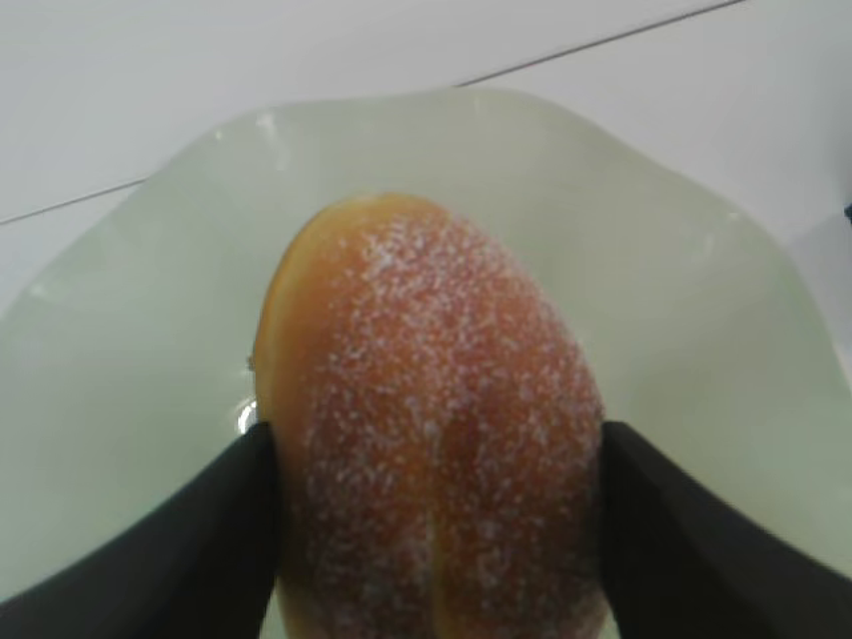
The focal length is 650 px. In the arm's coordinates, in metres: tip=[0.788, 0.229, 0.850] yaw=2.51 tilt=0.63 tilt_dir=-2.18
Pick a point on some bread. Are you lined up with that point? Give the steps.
Bread: at (434, 426)
Going straight down, the gripper lands at: (439, 469)
Offset right in the image ≈ 0.000 m
Offset up in the image ≈ 0.006 m
Image right, in the arm's axes = (cos(yaw), sin(yaw)) = (cos(2.51), sin(2.51)) = (-0.807, 0.590)
Image up, in the arm's axes = (-sin(yaw), cos(yaw)) = (-0.590, -0.807)
Move = offset right * image right + offset up * image up = 0.000 * (-0.807, 0.590) + 0.006 * (-0.590, -0.807) = (-0.004, -0.005) m
Target = tip + move = (0.788, 0.229) + (-0.004, -0.005) = (0.784, 0.224) m
Length of the move = sqrt((-0.004)^2 + (-0.005)^2) = 0.006 m
Lined up (within 0.02 m)? 0.006 < 0.02, so yes
